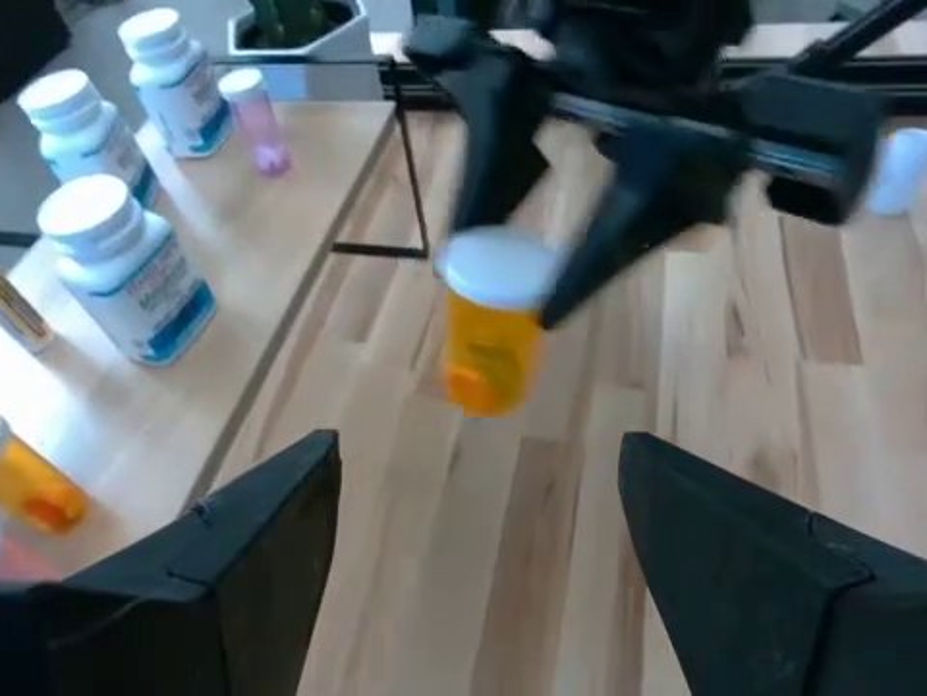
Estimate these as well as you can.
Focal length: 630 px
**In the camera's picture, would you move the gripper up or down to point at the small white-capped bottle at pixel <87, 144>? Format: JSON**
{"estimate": "up"}

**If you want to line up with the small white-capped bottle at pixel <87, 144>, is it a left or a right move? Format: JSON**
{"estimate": "left"}

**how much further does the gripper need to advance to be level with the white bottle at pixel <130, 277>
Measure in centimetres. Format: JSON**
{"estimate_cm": 18.1}

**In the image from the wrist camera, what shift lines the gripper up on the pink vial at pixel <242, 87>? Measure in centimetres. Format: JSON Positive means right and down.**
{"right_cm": -12.6, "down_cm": -7.7}

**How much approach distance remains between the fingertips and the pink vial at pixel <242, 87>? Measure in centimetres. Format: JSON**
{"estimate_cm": 30.3}

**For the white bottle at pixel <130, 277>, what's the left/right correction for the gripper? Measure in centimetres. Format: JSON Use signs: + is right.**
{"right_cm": -15.0}

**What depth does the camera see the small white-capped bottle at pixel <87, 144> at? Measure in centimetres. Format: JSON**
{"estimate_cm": 36.2}

